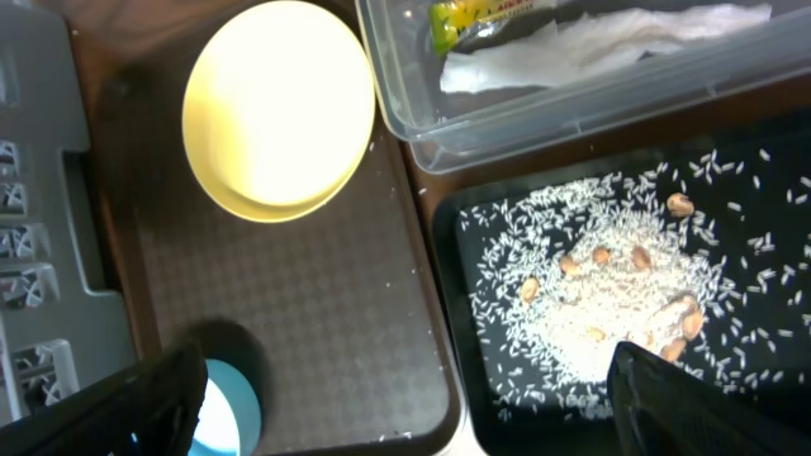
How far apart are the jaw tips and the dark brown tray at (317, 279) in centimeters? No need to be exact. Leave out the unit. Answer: 27
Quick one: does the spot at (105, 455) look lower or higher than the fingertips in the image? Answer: Lower.
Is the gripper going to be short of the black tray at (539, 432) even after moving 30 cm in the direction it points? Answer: No.
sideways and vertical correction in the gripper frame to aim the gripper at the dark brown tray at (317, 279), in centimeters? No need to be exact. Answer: left 7 / down 12
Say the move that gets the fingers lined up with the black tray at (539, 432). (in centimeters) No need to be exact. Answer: right 10 / down 19
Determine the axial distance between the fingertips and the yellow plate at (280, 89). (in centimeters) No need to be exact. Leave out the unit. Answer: 31
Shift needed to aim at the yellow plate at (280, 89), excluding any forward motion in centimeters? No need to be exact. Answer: left 11 / up 3
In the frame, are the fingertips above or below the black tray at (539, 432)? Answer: Above.
